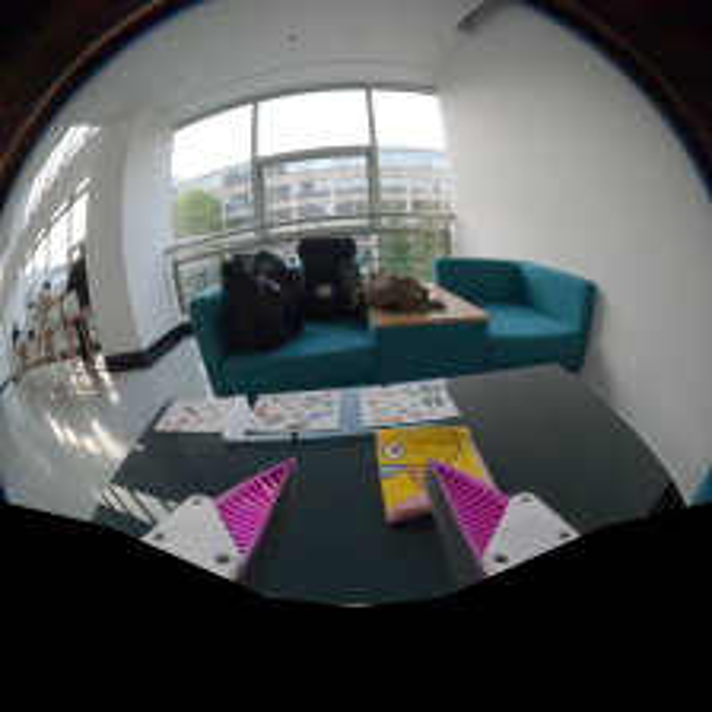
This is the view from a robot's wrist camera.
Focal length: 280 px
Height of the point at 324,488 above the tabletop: 0.0 cm
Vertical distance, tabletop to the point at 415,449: 2.6 cm
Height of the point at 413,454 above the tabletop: 2.6 cm
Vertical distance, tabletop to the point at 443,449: 1.9 cm
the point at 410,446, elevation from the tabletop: 2.8 cm
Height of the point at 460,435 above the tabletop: 2.4 cm
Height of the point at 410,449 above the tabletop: 2.7 cm
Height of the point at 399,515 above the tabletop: 2.0 cm
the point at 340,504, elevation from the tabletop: 0.0 cm
